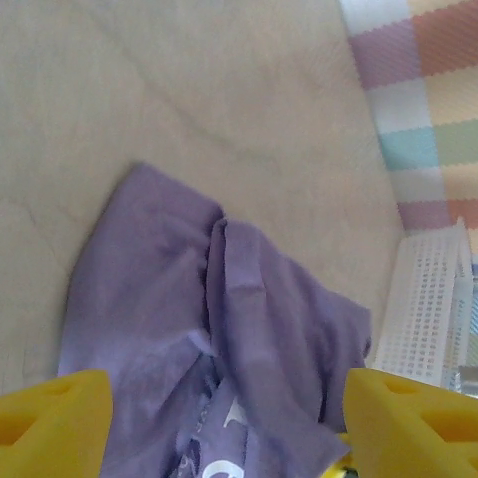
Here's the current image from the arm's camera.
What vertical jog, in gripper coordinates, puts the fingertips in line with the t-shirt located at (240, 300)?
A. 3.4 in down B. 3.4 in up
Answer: A
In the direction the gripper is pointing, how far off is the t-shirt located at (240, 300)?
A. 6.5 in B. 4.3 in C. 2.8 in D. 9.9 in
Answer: A
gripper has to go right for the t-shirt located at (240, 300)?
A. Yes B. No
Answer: A
